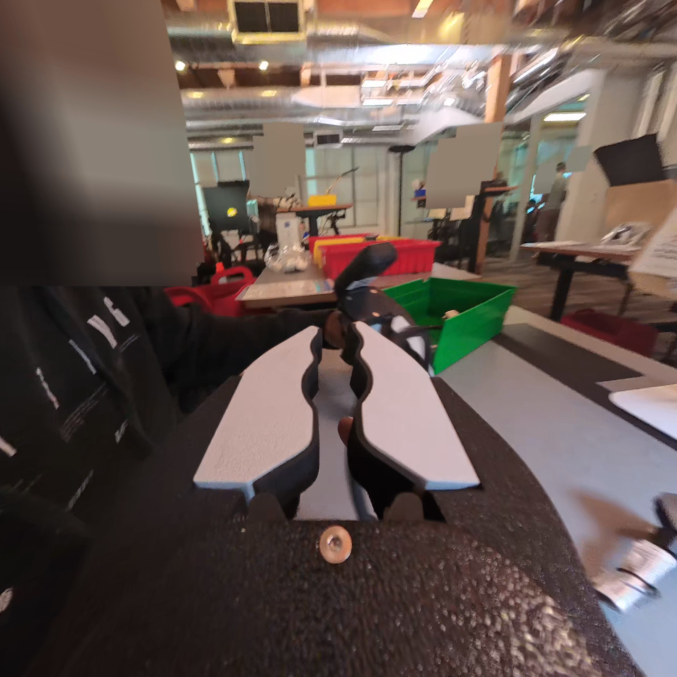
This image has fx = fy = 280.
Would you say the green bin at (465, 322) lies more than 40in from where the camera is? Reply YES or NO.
NO

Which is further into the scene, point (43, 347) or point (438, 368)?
point (438, 368)

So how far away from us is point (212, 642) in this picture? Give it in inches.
around 1.5in

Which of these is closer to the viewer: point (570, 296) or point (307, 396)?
point (307, 396)

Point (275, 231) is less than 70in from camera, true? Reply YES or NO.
NO

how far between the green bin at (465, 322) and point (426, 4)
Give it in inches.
around 178.9in

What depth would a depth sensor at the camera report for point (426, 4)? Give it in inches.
around 122.1in

